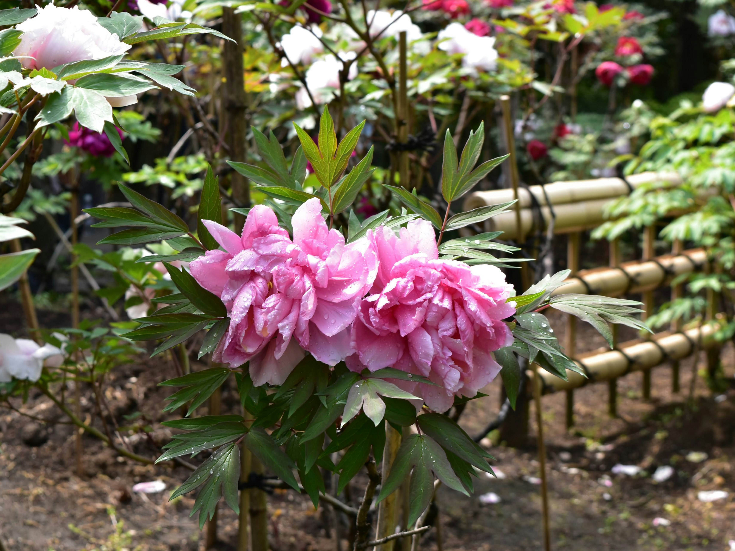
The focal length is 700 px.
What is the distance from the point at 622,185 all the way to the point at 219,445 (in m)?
2.34

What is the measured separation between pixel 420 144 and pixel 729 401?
7.05 feet

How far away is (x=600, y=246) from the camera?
5.83m

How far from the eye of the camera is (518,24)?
2.27 metres

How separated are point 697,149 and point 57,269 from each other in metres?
3.77

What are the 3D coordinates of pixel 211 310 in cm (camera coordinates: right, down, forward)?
(-13, 3, 59)

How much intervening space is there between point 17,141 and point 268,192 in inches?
54.5

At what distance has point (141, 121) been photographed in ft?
10.1

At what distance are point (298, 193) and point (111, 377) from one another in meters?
2.31

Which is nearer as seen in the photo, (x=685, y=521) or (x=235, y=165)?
(x=235, y=165)

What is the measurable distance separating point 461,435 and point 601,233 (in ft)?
6.89

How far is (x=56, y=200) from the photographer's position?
2.80 meters

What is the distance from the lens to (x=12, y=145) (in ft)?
5.59

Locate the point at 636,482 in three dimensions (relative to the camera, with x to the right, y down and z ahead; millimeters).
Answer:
(925, 712, 2377)

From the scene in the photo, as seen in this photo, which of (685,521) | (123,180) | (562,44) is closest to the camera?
(685,521)

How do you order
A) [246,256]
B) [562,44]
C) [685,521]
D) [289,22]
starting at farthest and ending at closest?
[562,44], [685,521], [289,22], [246,256]

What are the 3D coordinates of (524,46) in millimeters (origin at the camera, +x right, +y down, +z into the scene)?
(884, -1285, 3894)

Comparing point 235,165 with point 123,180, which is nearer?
point 235,165

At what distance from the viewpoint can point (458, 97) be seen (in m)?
2.24

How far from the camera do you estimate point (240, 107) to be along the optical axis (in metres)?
1.32

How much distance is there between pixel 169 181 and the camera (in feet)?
6.28

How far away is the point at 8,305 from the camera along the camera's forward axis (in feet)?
12.4
